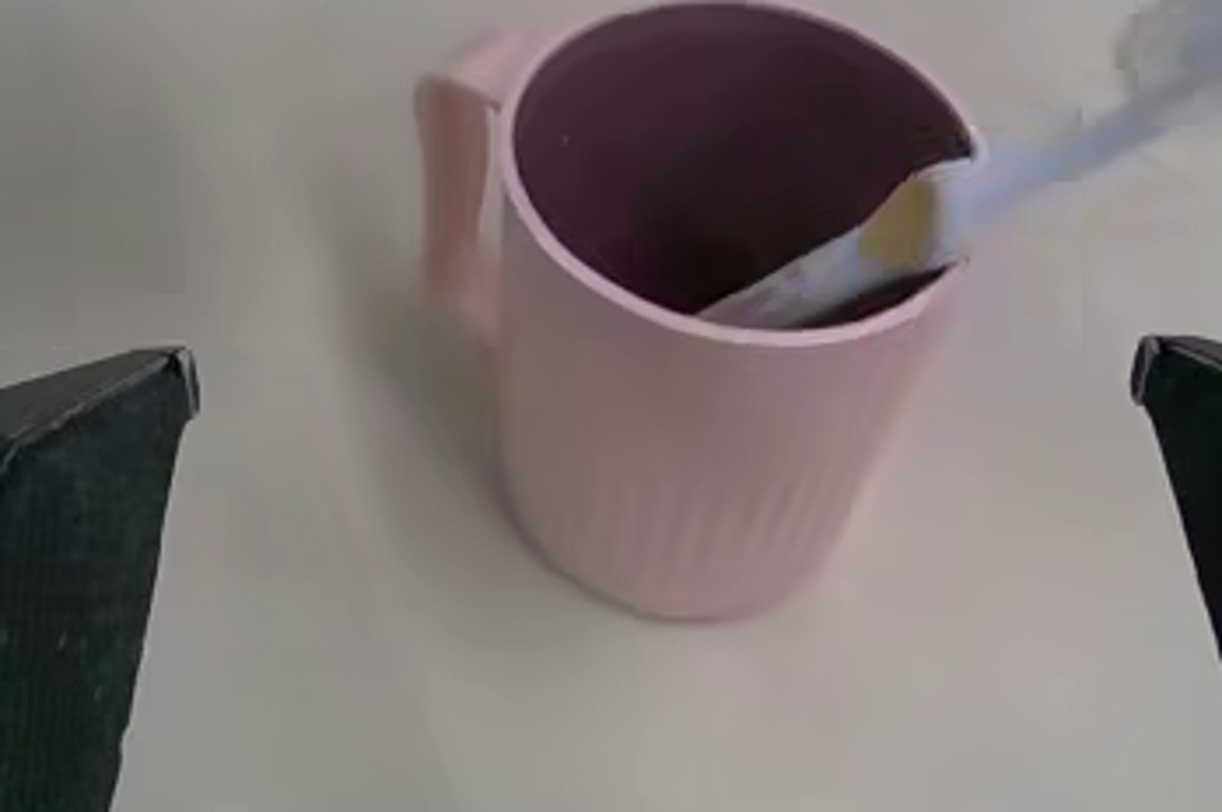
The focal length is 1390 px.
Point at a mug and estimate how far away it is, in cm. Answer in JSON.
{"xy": [677, 502], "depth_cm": 23.6}
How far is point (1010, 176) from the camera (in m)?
0.202
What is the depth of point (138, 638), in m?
0.094
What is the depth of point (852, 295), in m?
0.220
